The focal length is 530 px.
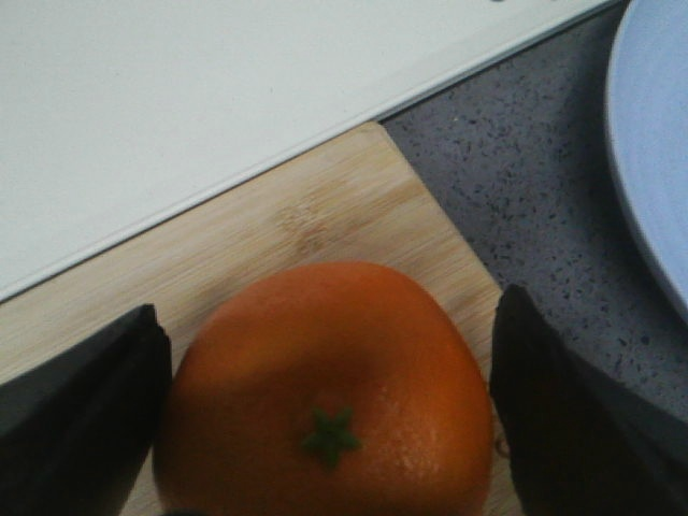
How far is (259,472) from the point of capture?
90 millimetres

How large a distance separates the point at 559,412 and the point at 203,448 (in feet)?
0.201

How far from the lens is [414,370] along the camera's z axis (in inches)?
3.86

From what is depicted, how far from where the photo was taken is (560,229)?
0.622 ft

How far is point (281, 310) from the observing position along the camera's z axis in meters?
0.107

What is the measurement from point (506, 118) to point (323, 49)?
0.079 m

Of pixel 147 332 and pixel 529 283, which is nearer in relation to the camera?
pixel 147 332

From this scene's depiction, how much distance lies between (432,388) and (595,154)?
0.470 feet

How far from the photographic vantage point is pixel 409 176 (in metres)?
0.183

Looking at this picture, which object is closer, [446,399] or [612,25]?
[446,399]

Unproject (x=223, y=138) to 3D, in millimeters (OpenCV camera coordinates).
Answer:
(-46, -36, 200)

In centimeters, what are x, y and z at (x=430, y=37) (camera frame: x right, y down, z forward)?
(3.5, -8.1, 21.7)

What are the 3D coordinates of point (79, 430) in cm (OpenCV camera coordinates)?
(-3.8, 2.8, 7.6)

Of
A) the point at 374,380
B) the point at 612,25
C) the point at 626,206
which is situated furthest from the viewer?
the point at 612,25

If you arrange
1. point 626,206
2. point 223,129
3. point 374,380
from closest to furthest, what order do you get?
point 374,380
point 626,206
point 223,129

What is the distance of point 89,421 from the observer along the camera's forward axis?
3.08 inches

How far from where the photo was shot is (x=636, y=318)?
17.8 centimetres

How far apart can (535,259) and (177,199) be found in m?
0.126

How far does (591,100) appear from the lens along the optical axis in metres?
0.211

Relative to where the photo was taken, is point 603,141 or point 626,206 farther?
point 603,141

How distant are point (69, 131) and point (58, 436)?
159 millimetres

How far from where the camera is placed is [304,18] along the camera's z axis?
22.1 centimetres
